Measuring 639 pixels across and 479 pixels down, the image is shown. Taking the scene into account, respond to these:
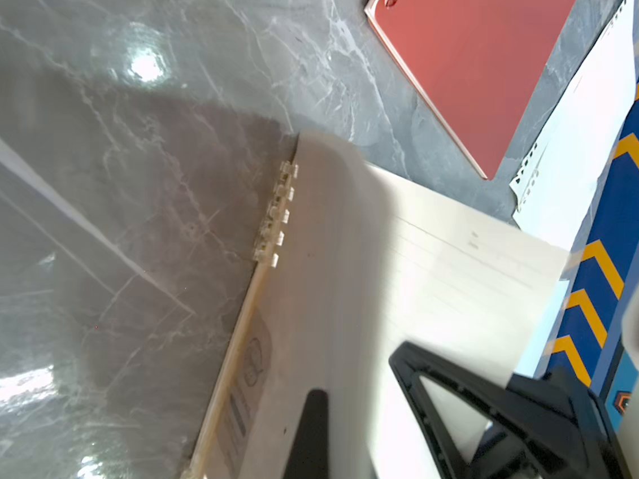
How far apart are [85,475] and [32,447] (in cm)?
2.7

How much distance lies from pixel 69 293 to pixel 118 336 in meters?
0.03

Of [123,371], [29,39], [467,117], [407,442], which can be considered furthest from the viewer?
[467,117]

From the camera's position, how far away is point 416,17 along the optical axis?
0.616 feet

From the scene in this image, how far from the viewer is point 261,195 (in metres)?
0.17

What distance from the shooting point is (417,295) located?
19.6 centimetres

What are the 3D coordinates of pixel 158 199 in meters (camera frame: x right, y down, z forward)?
(-0.060, -0.015, 0.143)

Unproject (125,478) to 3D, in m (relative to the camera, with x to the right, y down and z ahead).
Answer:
(-0.083, 0.095, 0.178)

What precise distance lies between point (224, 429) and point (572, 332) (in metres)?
0.68

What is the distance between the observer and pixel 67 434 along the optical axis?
0.15m

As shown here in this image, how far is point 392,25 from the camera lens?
17.8 cm

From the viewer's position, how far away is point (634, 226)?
575 millimetres

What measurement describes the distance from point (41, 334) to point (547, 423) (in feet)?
0.68

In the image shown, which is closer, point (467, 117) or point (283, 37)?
point (283, 37)

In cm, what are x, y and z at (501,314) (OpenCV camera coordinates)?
(8.7, 3.3, 18.2)

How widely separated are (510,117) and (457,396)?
0.673 feet

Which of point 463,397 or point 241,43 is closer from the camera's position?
point 241,43

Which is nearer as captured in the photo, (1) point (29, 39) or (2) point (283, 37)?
(1) point (29, 39)

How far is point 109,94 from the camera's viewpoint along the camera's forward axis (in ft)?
0.40

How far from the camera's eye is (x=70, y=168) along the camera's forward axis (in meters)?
0.12

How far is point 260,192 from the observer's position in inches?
6.70

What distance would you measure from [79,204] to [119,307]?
0.133 feet

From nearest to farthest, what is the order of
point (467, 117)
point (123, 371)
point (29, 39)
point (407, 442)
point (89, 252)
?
point (29, 39) < point (89, 252) < point (123, 371) < point (407, 442) < point (467, 117)
